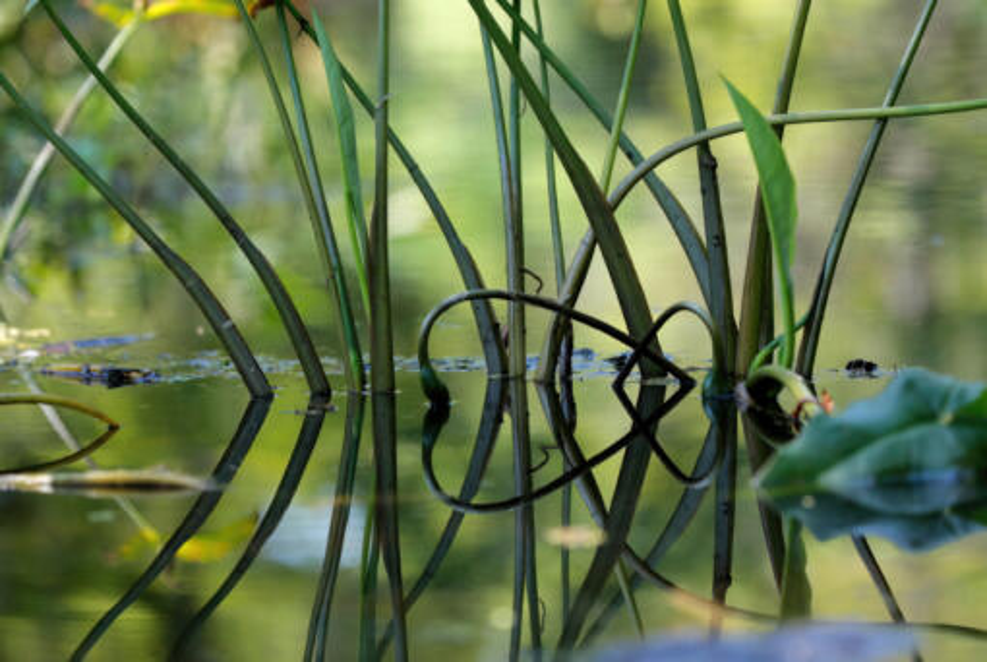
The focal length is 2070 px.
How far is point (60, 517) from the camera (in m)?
1.102
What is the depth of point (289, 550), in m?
1.051
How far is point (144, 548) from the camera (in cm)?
105.4
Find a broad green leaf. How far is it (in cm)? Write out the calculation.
Location: (775, 206)
Edge pixels: (728, 82), (790, 366)
Apparent size = sqrt((790 - 728)^2 + (366 - 82)^2) = 291 px
Physical size ≈ 16.2 cm
Depth = focal length * physical size / apparent size = 2070 * 16.2 / 291 = 115.2 cm
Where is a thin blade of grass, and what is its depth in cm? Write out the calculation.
Location: (347, 151)
Edge pixels: (316, 12), (366, 306)
Apparent size = sqrt((366 - 316)^2 + (306 - 12)^2) = 298 px
Physical size ≈ 18.9 cm
Depth = focal length * physical size / apparent size = 2070 * 18.9 / 298 = 131.3 cm
